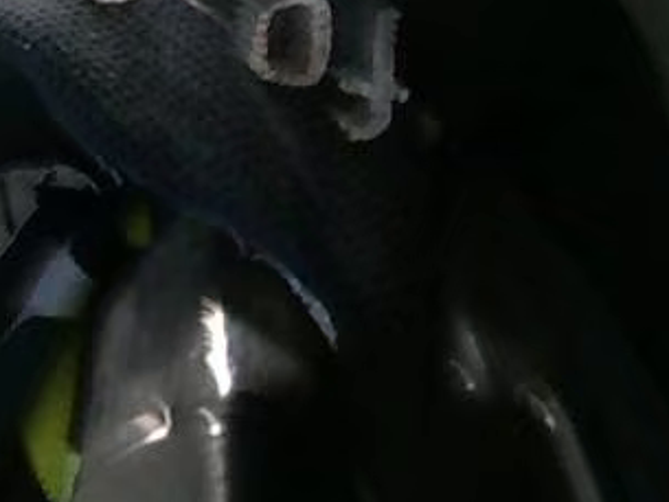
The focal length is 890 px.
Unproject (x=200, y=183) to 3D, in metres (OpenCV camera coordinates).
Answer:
(-0.009, -0.005, 0.062)

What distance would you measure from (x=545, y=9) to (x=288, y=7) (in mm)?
32

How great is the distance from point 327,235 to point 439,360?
0.012 metres

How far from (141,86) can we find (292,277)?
0.058ft

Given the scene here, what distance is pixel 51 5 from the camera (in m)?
0.065

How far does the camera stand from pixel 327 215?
0.062m

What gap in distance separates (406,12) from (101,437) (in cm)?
4.1

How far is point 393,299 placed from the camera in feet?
0.207

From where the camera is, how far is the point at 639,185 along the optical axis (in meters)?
0.093

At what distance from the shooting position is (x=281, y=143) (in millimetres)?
62

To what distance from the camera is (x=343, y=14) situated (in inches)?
2.65

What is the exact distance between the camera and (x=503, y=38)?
8.1 cm

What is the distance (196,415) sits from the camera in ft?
0.192

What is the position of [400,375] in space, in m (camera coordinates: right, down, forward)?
(0.004, 0.008, 0.063)

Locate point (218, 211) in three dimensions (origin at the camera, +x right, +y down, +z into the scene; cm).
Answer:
(-0.8, -0.3, 6.2)

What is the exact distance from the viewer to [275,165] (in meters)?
0.062
